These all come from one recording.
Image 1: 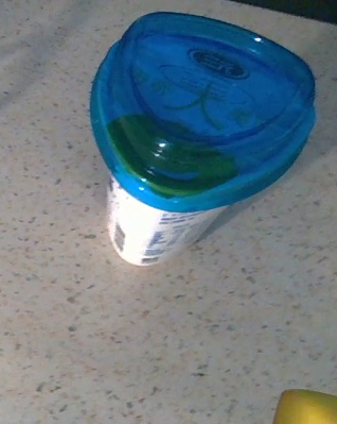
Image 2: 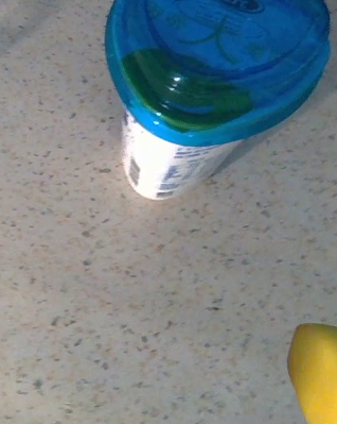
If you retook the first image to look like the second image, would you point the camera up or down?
down
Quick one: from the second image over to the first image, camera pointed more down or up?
up
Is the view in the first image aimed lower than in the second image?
no
